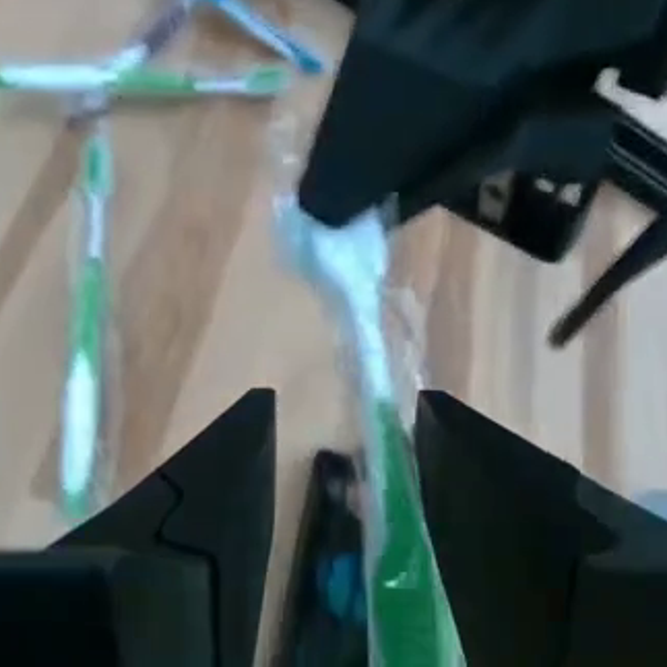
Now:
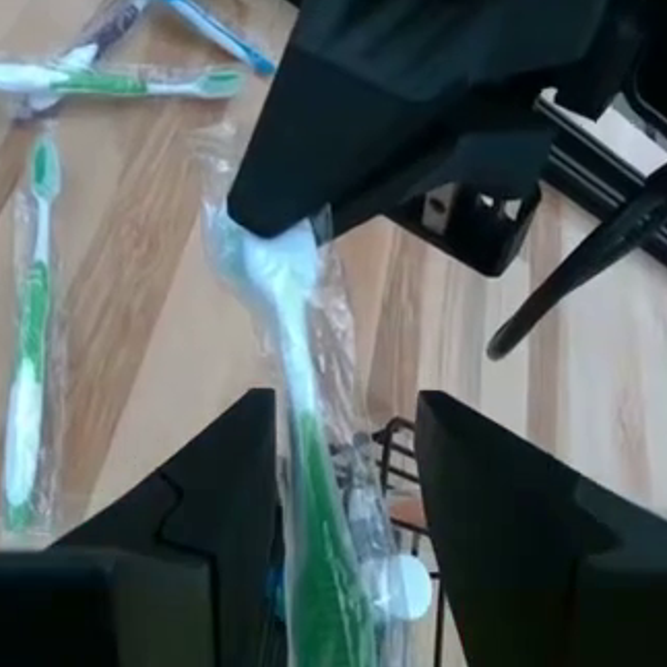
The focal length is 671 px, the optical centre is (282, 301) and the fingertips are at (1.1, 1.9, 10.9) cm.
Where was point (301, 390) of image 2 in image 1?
[377, 377]
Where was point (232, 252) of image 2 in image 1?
[300, 242]
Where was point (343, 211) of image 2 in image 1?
[411, 198]
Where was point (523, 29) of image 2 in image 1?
[587, 11]
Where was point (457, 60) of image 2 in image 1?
[520, 46]
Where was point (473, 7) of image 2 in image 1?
out of view
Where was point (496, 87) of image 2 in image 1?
[558, 71]
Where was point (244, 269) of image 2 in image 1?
[314, 258]
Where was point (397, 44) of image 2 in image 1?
[460, 32]
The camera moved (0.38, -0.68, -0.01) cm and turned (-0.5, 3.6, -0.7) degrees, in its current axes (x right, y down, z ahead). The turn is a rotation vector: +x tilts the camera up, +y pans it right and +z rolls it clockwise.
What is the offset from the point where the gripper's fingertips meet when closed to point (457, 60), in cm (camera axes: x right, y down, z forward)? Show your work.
Same point in image 1: (520, 46)
Lens distortion: small
Without the rotation = (520, 46) rotated by (0.5, -3.6, 0.7) degrees = (477, 47)
Disparity in x = 477 - 457 = 20 px
Pixels from centre = 477 - 282 = 195 px
Depth = (focal length * move right - pixels from centre * move ahead) / disparity = (671 * 0.38 - 195 * (-0.01)) / 20 = (254.98 - (-1.95)) / 20 = 256.93 / 20 = 12.8 cm
Right of the camera = (x - centre x) * depth / focal length = (457 - 282) * 12.8 / 671 = 3.3 cm
Down from the camera = (y - centre y) * depth / focal length = (60 - 301) * 12.8 / 671 = -4.6 cm
Offset = (right, down, depth) - fingertips = (3.3, -4.6, 12.8) - (1.1, 1.9, 10.9) = (2.2, -6.5, 1.9) cm
If I closed now, would that point be between the fingertips? no
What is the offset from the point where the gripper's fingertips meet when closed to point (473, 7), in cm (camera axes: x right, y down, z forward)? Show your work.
Same point in image 1: out of view, so can't triangulate
Estimated depth: about 12.5 cm
Right of the camera = (x - centre x) * depth / focal length = (473 - 282) * 12.5 / 671 = 3.6 cm
Down from the camera = (y - centre y) * depth / focal length = (7 - 301) * 12.5 / 671 = -5.5 cm
Offset = (right, down, depth) - fingertips = (3.6, -5.5, 12.5) - (1.1, 1.9, 10.9) = (2.5, -7.4, 1.6) cm
If I closed now, would that point be between the fingertips? no
